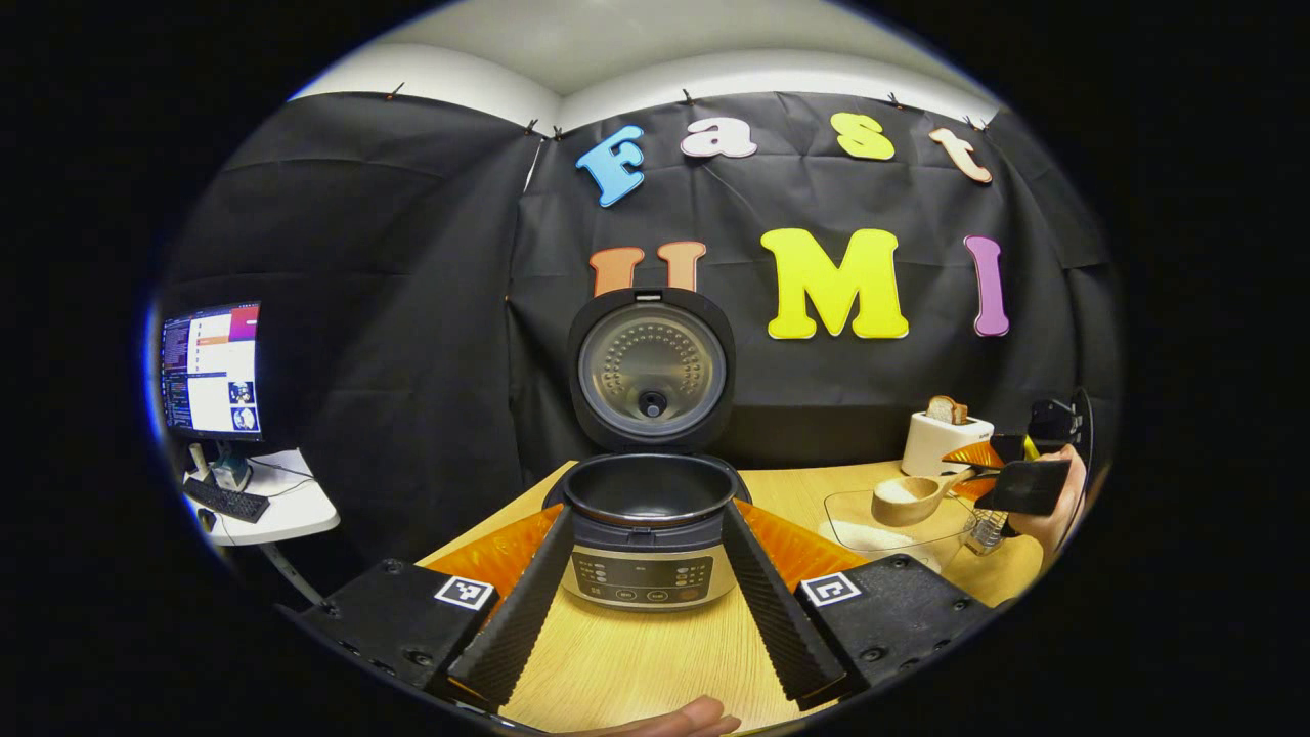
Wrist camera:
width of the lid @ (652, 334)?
0.209 m

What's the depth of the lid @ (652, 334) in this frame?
0.412 m

